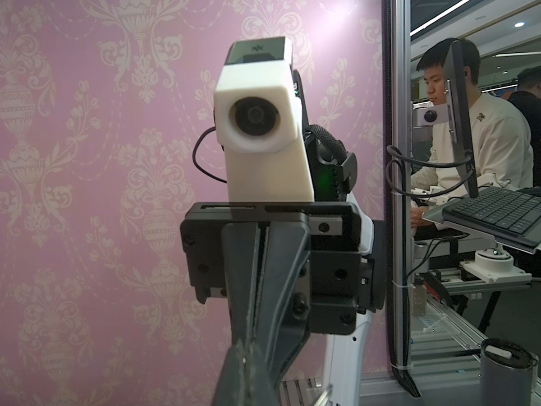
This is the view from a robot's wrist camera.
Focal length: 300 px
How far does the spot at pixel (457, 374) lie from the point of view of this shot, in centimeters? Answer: 78.3
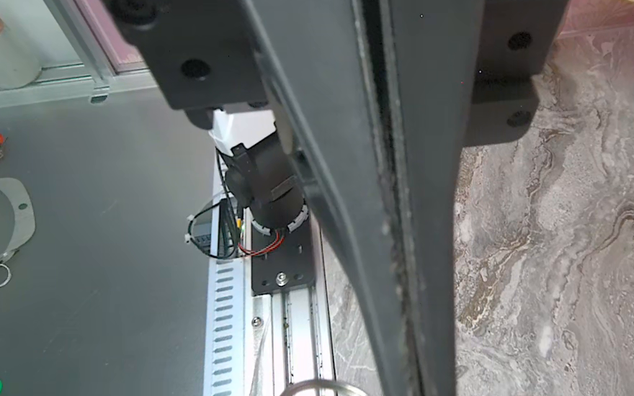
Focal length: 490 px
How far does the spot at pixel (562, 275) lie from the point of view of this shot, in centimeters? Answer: 52.4
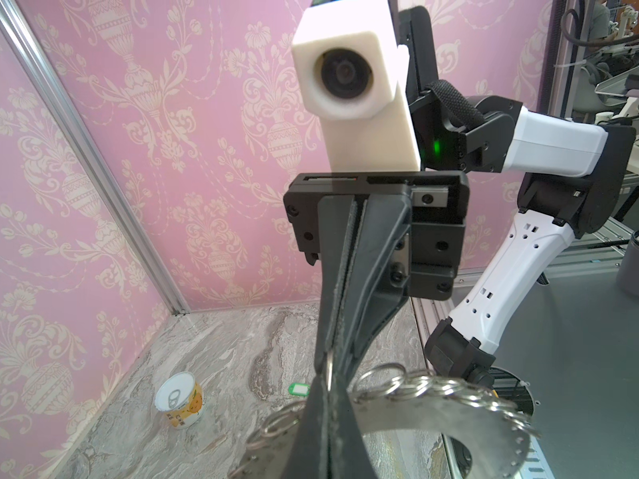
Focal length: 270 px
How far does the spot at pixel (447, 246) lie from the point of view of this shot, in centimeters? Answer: 14.7
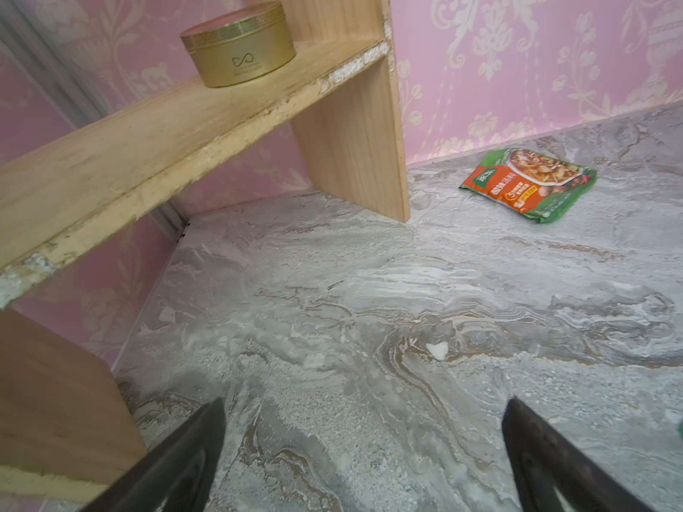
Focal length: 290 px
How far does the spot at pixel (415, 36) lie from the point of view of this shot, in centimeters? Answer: 40.0
